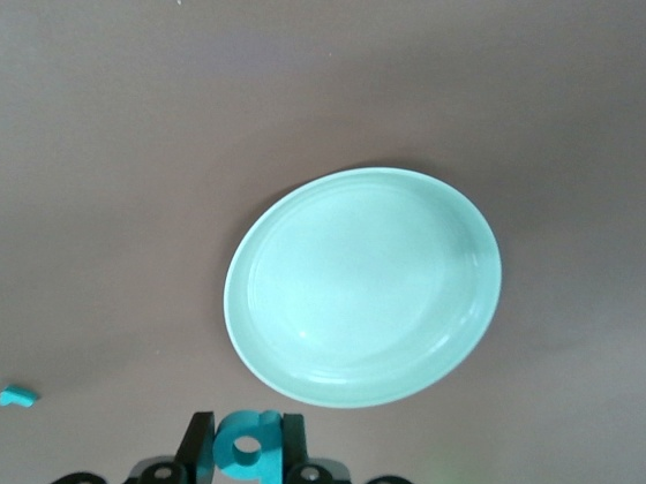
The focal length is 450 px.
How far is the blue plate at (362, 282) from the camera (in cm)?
32.0
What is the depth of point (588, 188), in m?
0.311
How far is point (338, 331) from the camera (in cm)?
35.6
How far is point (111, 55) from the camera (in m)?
0.258
